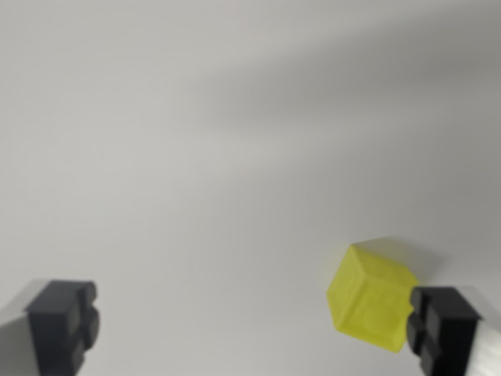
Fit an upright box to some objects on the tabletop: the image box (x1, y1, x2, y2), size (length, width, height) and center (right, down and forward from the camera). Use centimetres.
- yellow cube: [326, 245, 418, 352], [5.5, 5.5, 5.6], [9.9, 8.6, 32.8] cm

